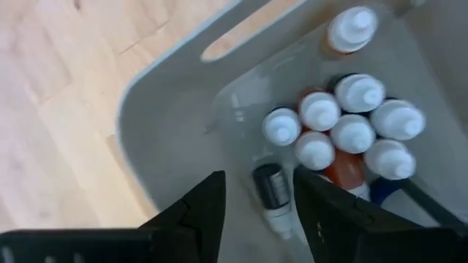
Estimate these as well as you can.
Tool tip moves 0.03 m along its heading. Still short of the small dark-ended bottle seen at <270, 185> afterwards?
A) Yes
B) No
B

